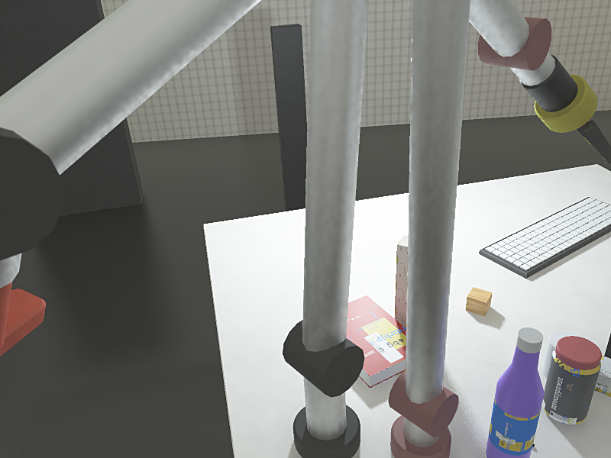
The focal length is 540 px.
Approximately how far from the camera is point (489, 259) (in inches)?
49.26

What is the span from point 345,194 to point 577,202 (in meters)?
1.06

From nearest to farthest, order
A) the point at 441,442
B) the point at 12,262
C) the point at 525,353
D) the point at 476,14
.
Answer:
the point at 12,262, the point at 476,14, the point at 525,353, the point at 441,442

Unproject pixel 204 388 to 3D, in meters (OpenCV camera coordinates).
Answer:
(-0.330, 0.520, 1.774)

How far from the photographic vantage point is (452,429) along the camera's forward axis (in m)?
0.85

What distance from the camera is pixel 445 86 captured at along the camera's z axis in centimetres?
51.4

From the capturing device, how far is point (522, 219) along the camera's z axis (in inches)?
55.47

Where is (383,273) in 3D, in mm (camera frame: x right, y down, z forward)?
(175, 101, 1229)

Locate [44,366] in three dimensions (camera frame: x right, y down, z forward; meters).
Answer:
(-0.913, 0.482, 1.903)

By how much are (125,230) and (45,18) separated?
1.04 metres

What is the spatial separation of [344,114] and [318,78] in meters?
0.05

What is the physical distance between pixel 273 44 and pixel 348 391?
1.73 m

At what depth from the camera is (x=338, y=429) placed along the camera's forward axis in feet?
2.62

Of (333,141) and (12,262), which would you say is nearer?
(12,262)

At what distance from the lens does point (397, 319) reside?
1055mm

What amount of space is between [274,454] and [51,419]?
117.0cm

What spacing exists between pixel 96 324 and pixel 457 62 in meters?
1.92

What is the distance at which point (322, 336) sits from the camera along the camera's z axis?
2.325 ft

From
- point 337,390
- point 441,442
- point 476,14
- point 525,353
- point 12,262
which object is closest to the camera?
point 12,262

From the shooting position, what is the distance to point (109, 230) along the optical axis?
275.4cm

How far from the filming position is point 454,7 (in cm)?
47.9

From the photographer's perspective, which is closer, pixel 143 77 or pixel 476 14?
pixel 143 77

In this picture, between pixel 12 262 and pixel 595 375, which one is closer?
pixel 12 262
